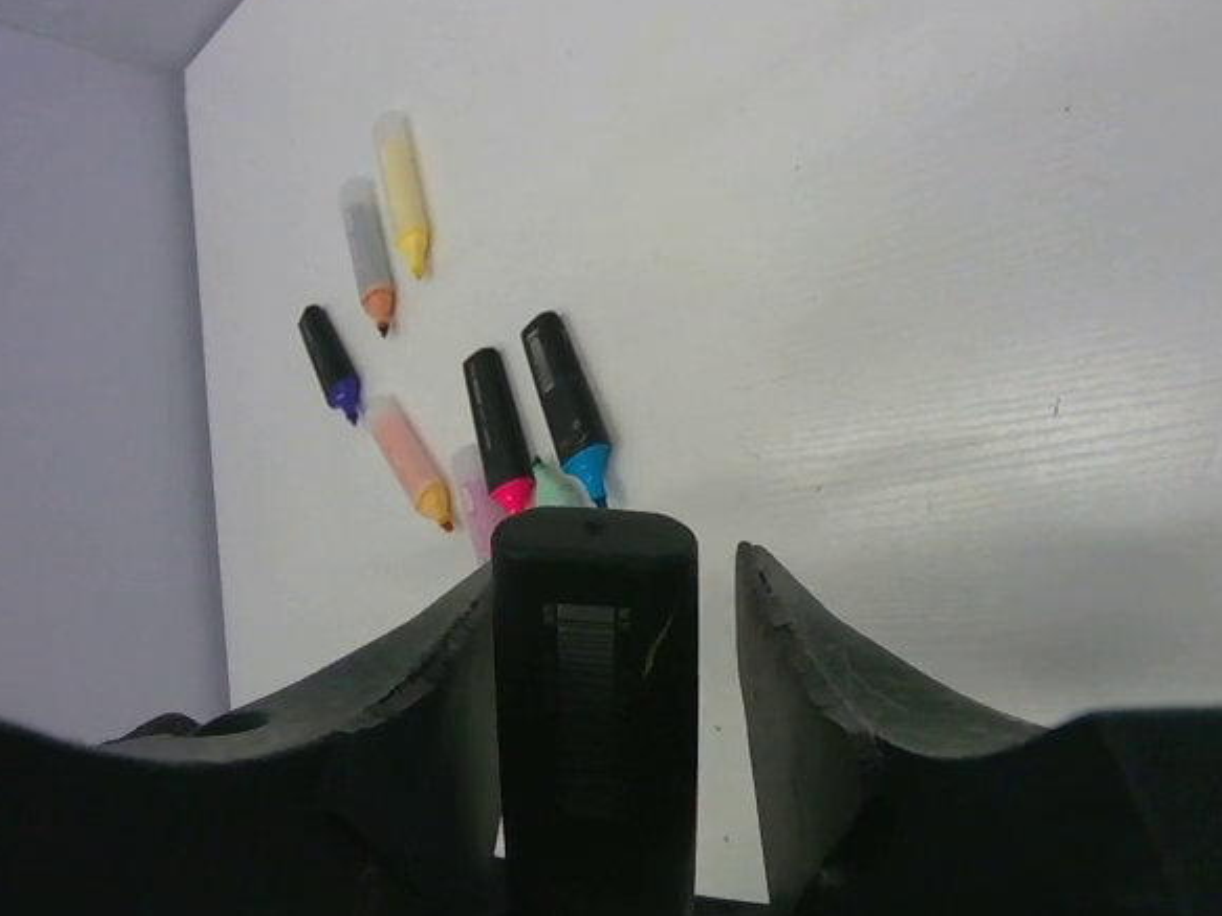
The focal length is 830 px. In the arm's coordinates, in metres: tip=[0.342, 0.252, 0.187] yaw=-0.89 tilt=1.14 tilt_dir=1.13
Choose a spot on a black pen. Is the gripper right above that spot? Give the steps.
Black pen: at (596, 751)
Spot straight below the gripper: (982, 548)
Offset right in the picture ≈ 0.014 m, ignoring height (the point only appears left of the landing spot because of the viewpoint)
Offset up in the picture ≈ -0.026 m
Picture right, in the arm's axes = (cos(yaw), sin(yaw)) = (cos(-0.89), sin(-0.89)) = (0.629, -0.777)
Picture up, in the arm's axes = (-sin(yaw), cos(yaw)) = (0.777, 0.629)
Move = offset right × picture right + offset up × picture up = 0.014 × (0.629, -0.777) + (-0.026) × (0.777, 0.629) = (-0.011, -0.027) m
New position = tip + move = (0.342, 0.252) + (-0.011, -0.027) = (0.331, 0.225) m
Distance to move = √((-0.011)² + (-0.027)²) = 0.029 m
Lined up (within 0.02 m)? 0.029 ≥ 0.02, so no
